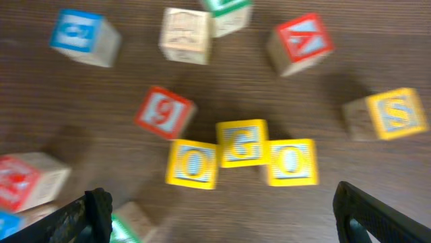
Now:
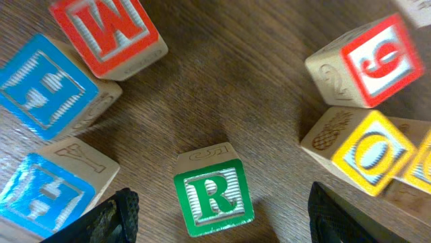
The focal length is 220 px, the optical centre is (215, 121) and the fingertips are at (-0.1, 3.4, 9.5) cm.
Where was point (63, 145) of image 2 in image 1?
out of view
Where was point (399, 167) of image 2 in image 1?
[215, 162]
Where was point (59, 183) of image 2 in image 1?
out of view
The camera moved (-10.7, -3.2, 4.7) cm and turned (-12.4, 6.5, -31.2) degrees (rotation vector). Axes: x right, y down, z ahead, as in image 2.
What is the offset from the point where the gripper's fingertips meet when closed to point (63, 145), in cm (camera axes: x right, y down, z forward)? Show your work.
Match in image 1: out of view, so can't triangulate
Depth ≈ 10.2 cm
Right of the camera ≈ -7.2 cm
Down from the camera ≈ 1.1 cm
Offset = (right, down, depth) − fingertips = (-7.2, 1.1, 10.2) − (-0.1, 3.4, 9.5) = (-7.1, -2.3, 0.7) cm
Would closing now pinch that exact spot? no
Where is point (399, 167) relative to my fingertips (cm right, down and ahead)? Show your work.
Match in image 1: (215, 162)
Lens distortion: small
Corrected for the turn = (215, 162) rotated by (12.4, -6.5, 31.2) degrees = (183, 104)
Parallax in x = 183 − 399 = -216 px
Pixels from centre = 183 − 215 = -32 px
Depth = (focal length × move right − pixels from centre × move ahead) / parallax = (220 × (-10.7) − (-32) × 4.7) / (-216) = (-2354 − (-150.4)) / (-216) = -2203.6 / (-216) = 10.2 cm
Right of the camera ≈ 8.7 cm
Down from the camera ≈ 2.1 cm
Offset = (right, down, depth) − fingertips = (8.7, 2.1, 10.2) − (-0.1, 3.4, 9.5) = (8.8, -1.3, 0.7) cm
Would closing now pinch that exact spot? no
